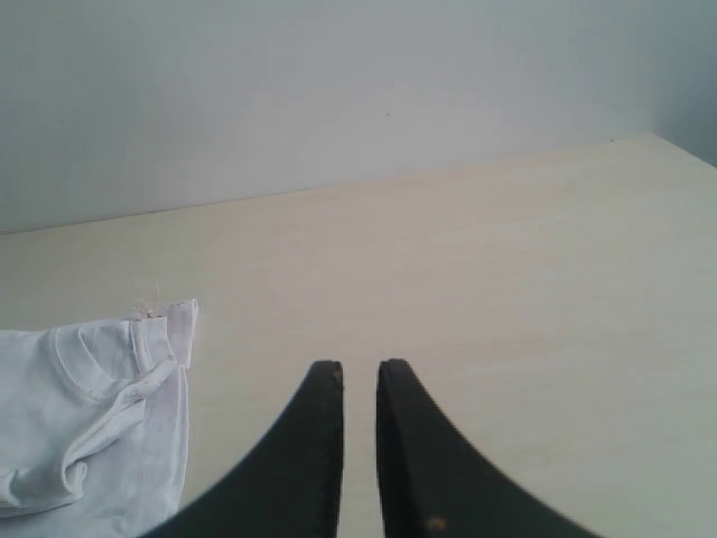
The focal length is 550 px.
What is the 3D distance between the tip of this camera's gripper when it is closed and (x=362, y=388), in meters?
0.268

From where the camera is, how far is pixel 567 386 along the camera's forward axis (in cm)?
36.4

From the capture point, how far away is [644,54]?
0.635 m

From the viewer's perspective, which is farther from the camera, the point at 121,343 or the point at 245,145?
the point at 245,145

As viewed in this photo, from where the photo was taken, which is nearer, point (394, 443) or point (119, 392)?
point (394, 443)

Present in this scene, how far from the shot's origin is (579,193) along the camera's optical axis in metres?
0.593

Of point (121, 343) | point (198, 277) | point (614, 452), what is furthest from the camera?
point (198, 277)

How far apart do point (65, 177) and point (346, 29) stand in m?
0.361

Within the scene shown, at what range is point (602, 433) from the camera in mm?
329

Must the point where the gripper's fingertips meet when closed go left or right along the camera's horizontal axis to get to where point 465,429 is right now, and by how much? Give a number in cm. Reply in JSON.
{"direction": "right", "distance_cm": 6.6}

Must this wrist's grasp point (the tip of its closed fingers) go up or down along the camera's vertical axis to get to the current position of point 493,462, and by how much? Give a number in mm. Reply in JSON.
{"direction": "down", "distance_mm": 90}

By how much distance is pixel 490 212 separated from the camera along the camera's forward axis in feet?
1.909

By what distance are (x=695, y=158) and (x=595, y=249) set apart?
0.241 metres

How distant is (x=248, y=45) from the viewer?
57.6 cm

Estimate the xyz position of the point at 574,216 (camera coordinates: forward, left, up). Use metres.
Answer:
(0.553, -0.217, 0.031)

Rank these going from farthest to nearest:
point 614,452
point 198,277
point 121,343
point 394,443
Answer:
point 198,277, point 121,343, point 614,452, point 394,443

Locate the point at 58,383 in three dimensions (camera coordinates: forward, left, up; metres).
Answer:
(0.391, 0.209, -0.095)

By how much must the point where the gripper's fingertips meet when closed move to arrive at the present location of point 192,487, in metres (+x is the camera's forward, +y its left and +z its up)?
(0.205, 0.098, -0.106)

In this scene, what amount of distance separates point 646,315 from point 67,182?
0.609 m

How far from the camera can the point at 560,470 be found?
0.311 metres

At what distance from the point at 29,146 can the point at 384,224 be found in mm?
401

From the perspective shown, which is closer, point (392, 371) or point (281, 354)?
point (392, 371)

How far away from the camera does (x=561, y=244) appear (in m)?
0.511

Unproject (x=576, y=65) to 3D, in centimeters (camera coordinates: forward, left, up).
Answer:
(63.3, -25.0, 20.8)

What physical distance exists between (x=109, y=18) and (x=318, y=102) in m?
0.222

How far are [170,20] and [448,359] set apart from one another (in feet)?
1.395

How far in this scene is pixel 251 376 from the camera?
404mm
